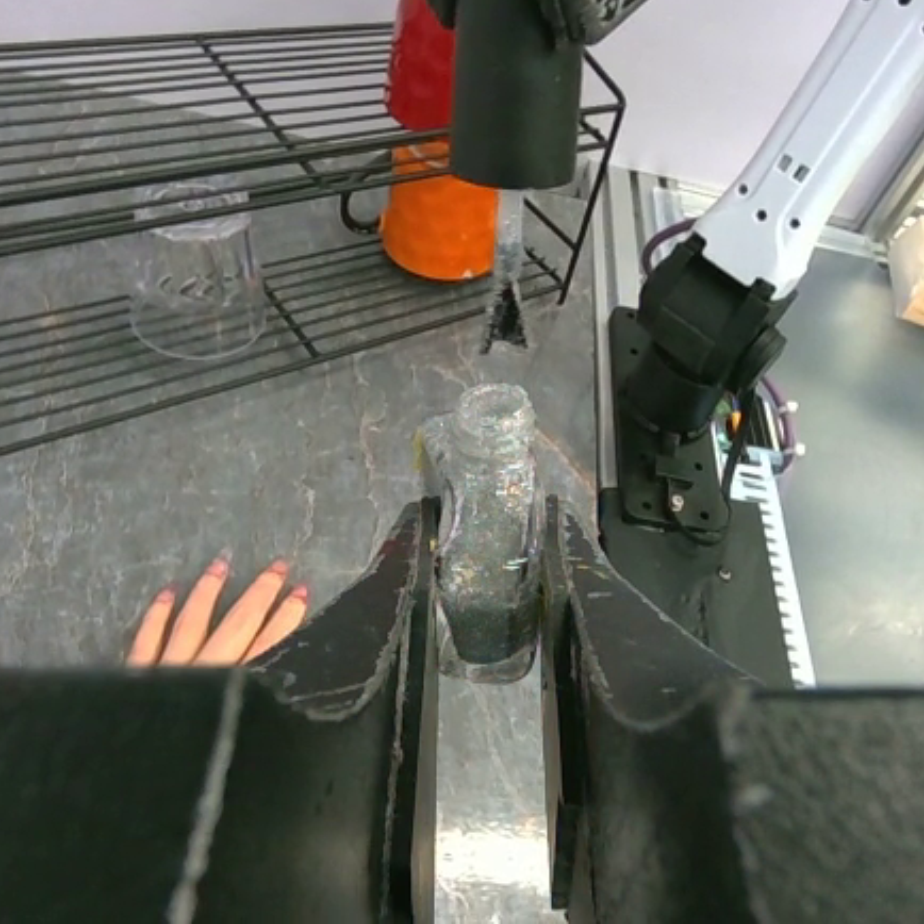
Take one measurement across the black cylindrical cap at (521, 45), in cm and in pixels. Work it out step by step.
Real span ~ 1.4 cm
Endpoints: (457, 43), (580, 48)
Span in pixels = sqrt((580 - 457)**2 + (48 - 43)**2) = 123 px
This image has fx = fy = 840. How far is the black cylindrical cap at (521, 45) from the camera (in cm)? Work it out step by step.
Depth = focal length * real span / span in pixels = 840 * 1.4 / 123 = 9.6 cm
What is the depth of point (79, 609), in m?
0.422
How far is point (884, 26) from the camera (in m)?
0.398
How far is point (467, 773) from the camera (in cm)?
41.7
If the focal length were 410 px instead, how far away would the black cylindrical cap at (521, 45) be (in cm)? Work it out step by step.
Depth = focal length * real span / span in pixels = 410 * 1.4 / 123 = 4.7 cm
